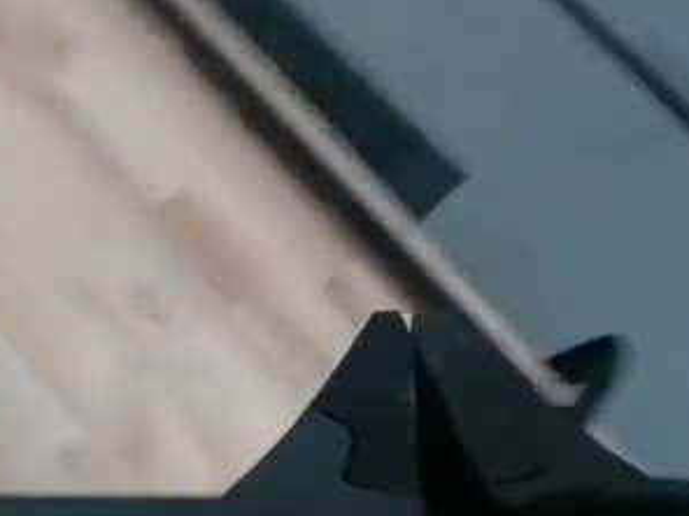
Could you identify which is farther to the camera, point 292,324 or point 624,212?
point 624,212

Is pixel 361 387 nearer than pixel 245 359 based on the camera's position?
Yes

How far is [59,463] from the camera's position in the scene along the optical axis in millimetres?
443

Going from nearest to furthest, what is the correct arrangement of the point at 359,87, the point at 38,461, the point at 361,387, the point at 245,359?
the point at 361,387 < the point at 38,461 < the point at 245,359 < the point at 359,87

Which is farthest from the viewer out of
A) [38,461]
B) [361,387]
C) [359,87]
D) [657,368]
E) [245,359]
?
[657,368]

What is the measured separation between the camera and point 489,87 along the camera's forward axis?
5.834 ft

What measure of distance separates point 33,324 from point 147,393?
0.084 m

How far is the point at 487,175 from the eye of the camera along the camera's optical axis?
5.531 feet

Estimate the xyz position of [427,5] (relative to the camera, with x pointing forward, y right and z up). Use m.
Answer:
(1.814, 0.204, 0.623)

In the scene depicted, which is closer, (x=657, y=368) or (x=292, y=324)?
(x=292, y=324)

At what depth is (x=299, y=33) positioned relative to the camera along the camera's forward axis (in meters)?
0.588

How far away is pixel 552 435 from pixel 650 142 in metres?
1.953

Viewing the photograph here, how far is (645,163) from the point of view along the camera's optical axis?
1.823 meters

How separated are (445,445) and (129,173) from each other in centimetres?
47.0

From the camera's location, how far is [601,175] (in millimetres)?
1772

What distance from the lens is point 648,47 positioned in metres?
1.962

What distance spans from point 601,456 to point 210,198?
0.476 m

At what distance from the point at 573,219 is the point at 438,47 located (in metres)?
0.516

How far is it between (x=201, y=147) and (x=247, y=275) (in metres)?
0.101

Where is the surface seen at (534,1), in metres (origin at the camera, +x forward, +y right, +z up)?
(1.912, 0.492, 0.667)

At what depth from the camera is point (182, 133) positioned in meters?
0.534

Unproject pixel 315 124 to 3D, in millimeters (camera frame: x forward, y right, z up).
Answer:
(558, -22, 101)

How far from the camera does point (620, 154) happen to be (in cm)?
181.2
